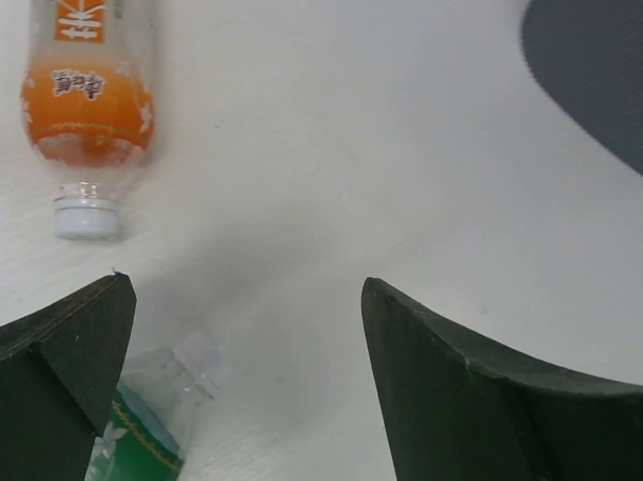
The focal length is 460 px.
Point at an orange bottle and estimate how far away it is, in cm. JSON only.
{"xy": [88, 102], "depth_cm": 20.4}
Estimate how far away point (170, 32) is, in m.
0.284
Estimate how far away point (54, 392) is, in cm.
9.4
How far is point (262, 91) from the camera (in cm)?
29.1
